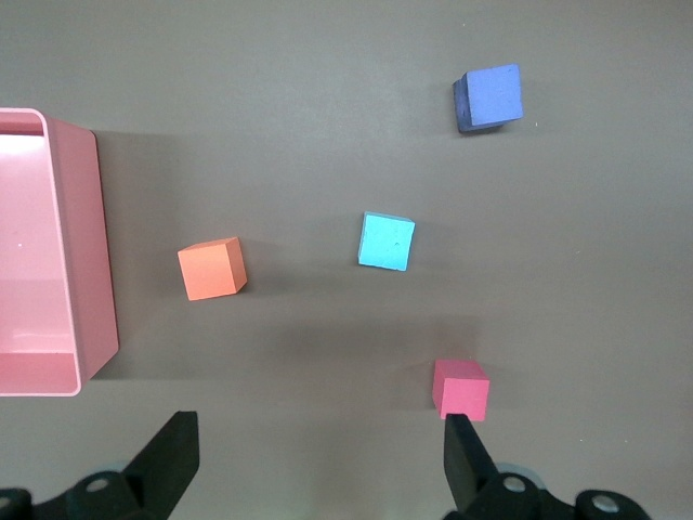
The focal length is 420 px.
Suppose a tracker confused the two and placed the small sky-blue foam cube at [386, 233] at the block at [212, 265]'s location. In the image, is its error toward the left or right? Return JSON.
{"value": "left"}
Which of the small sky-blue foam cube at [386, 233] or the block at [212, 265] could be slid right, as the camera sees it, without getting any closer to the other? Return JSON.
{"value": "the small sky-blue foam cube"}
